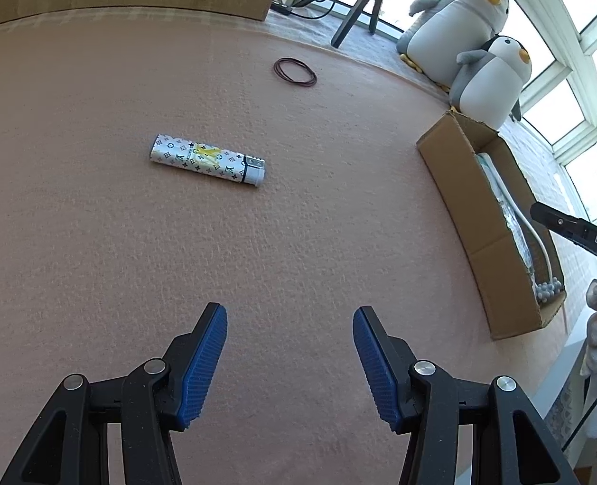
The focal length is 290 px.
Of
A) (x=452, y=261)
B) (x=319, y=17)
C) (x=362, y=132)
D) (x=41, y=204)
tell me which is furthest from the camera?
(x=319, y=17)

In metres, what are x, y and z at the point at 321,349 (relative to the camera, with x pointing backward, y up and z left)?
(-0.178, -0.069, -0.015)

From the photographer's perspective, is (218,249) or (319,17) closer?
(218,249)

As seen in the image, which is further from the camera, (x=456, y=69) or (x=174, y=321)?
(x=456, y=69)

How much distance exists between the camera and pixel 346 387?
0.17m

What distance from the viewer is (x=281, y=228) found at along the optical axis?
0.20m

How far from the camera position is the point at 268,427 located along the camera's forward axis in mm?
144

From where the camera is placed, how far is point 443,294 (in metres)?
0.24

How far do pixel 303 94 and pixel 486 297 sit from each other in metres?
0.29

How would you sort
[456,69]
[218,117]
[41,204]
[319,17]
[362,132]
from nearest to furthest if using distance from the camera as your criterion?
[41,204], [218,117], [362,132], [319,17], [456,69]

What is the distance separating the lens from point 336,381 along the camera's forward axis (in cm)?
17.2

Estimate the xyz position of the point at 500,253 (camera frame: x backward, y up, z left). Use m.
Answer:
(-0.241, -0.013, -0.201)

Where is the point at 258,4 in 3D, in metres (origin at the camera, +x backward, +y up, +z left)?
(-0.300, 0.326, 0.052)

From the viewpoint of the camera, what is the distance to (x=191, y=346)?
3.33 inches

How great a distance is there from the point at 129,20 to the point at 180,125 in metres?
0.21

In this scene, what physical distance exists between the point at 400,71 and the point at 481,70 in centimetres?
15.3

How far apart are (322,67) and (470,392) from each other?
36.4cm

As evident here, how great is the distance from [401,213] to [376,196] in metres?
0.03

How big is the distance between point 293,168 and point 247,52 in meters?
0.17

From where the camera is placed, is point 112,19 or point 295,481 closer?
point 295,481

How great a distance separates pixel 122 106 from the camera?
0.606 feet

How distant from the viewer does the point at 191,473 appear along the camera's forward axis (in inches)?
4.51

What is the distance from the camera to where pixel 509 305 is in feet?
0.77
